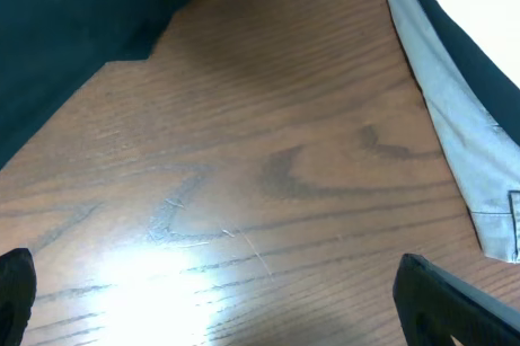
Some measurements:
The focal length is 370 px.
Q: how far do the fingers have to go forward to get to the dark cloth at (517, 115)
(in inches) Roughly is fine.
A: 6
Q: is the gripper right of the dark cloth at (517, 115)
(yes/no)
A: No.
